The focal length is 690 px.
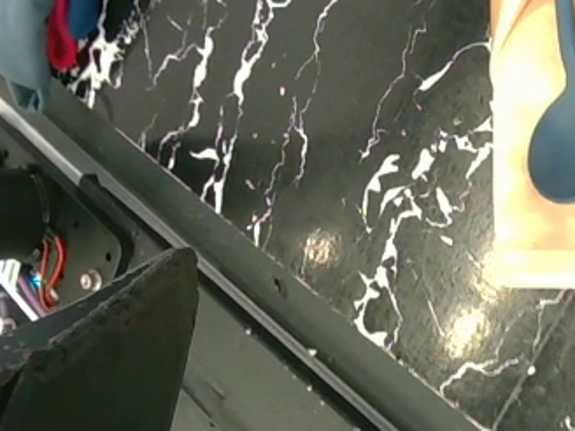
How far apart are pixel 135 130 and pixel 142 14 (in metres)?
0.071

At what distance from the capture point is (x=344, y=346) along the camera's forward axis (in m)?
0.346

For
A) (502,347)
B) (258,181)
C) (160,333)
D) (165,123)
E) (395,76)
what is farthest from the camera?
(165,123)

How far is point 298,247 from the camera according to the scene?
35.8 cm

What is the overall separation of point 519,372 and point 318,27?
0.190 metres

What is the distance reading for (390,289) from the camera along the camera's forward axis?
1.053ft

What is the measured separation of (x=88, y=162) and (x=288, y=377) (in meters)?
0.217

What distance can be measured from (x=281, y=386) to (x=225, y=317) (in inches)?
2.05

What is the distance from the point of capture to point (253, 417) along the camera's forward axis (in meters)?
0.384

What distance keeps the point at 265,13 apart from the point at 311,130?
70mm

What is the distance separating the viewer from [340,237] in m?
0.339

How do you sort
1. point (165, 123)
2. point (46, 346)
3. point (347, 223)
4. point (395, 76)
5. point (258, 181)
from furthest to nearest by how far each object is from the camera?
point (165, 123) > point (258, 181) > point (347, 223) > point (395, 76) > point (46, 346)

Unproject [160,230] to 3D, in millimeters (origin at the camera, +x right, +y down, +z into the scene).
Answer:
(-77, 9, 443)

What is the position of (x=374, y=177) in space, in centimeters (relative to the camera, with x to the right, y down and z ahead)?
(4.1, -1.8, 32.3)

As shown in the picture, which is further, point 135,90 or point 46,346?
point 135,90

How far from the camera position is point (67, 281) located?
0.490 m

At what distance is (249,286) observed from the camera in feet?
1.279

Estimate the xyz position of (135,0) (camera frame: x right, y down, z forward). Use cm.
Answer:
(-9.3, -13.3, 43.6)

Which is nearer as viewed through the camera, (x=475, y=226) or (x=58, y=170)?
(x=475, y=226)

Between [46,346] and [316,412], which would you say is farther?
[316,412]

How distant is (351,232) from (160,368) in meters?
0.208

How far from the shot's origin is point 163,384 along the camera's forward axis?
13.6 centimetres

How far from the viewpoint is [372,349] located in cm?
33.3
